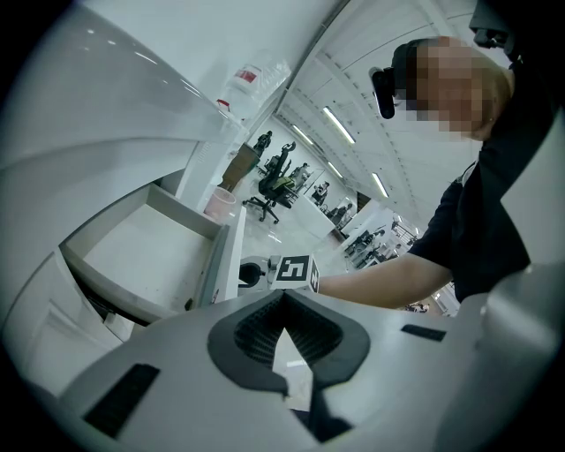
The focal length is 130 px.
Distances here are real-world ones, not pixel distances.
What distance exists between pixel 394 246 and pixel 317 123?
17.963 feet

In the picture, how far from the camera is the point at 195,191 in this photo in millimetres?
749

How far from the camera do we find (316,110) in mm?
3219

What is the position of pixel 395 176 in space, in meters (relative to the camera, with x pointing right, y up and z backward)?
(3.358, 1.490, -3.189)

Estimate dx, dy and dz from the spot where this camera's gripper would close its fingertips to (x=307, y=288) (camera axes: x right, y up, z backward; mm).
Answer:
(28, -39, -74)

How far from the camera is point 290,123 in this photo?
15.277ft

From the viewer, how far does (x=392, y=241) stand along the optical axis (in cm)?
445.9

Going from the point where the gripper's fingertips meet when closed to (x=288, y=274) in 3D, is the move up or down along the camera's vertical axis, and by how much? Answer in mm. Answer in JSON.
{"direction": "down", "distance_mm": 27}

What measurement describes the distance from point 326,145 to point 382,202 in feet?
10.806

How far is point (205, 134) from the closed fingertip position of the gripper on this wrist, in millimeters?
222

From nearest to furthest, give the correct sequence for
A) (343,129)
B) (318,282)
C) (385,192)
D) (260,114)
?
1. (318,282)
2. (343,129)
3. (260,114)
4. (385,192)

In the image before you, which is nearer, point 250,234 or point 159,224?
point 159,224

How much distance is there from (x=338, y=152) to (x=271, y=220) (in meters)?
4.462

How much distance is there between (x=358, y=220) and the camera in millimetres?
5100

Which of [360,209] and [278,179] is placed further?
[360,209]

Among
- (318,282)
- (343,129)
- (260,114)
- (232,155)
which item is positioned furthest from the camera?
(260,114)

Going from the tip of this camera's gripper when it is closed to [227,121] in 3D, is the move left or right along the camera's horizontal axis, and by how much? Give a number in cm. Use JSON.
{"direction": "left", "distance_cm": 10.9}

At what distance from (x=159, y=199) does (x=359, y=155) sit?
17.551 ft

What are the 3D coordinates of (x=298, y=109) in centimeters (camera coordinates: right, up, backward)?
(54.9, 406.8, -376.9)

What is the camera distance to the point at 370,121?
201.3 cm

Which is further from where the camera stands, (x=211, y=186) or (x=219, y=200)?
(x=219, y=200)

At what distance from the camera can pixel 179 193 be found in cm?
31.1

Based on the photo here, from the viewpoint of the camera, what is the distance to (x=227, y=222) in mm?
1439

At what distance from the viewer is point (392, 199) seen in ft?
13.382

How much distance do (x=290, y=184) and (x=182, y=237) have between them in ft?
6.165

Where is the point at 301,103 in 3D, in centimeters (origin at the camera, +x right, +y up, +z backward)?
(58.1, 385.5, -333.4)

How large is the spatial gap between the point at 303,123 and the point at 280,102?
46.57 inches
